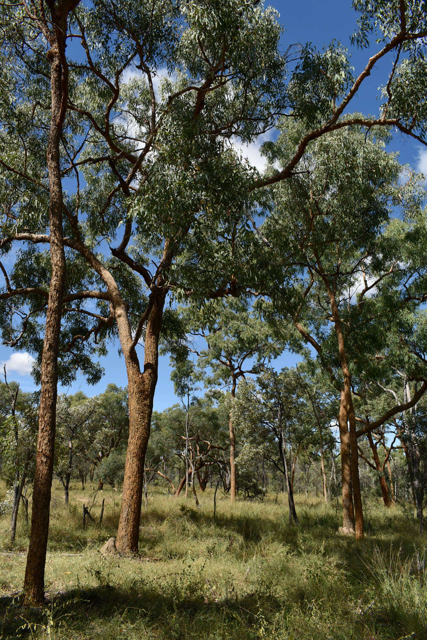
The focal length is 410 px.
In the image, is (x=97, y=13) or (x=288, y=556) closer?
(x=288, y=556)

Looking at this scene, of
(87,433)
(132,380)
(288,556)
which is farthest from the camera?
(87,433)

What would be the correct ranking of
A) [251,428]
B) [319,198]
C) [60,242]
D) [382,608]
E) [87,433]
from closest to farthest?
[382,608]
[60,242]
[319,198]
[251,428]
[87,433]

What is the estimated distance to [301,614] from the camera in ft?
12.8

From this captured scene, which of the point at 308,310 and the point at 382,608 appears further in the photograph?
the point at 308,310

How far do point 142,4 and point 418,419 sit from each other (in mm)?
15403

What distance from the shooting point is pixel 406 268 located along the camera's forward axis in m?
13.1

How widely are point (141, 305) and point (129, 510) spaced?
5.53m

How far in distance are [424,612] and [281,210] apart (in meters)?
9.88

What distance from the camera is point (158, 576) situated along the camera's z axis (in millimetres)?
5496

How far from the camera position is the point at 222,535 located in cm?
884

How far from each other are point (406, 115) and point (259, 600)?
8713 mm

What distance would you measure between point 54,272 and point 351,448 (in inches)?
367

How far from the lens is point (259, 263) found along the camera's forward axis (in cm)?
746

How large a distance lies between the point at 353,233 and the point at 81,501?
47.8 ft

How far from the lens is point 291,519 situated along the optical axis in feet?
38.4

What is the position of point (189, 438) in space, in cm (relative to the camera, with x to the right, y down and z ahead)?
(-144, 695, 2391)

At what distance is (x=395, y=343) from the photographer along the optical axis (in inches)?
477

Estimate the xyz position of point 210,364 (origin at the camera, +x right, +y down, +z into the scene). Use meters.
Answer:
(-0.16, 2.34, 21.53)

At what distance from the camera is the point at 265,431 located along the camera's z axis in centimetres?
1393

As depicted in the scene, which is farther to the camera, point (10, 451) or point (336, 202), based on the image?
point (336, 202)

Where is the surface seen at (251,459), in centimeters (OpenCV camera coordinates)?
(136, 491, 1432)

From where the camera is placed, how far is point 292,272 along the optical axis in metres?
8.56
